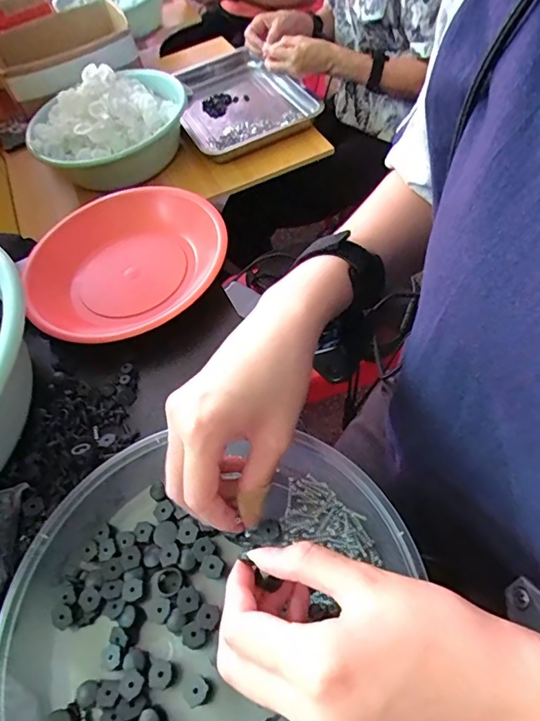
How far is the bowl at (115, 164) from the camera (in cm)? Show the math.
Edges: (26, 130), (180, 130)
Physical size ~ 29.7 cm
Apparent size = 180 - 26 = 154 px
Focal length ~ 470 px
Distance = focal length * physical size / apparent size = 470 * 29.7 / 154 = 90.6 cm
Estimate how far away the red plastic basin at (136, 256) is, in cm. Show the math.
Edges: (25, 309), (223, 220)
Physical size ~ 20.6 cm
Apparent size = sqrt((223 - 25)**2 + (309 - 220)**2) = 217 px
Distance = focal length * physical size / apparent size = 470 * 20.6 / 217 = 44.6 cm
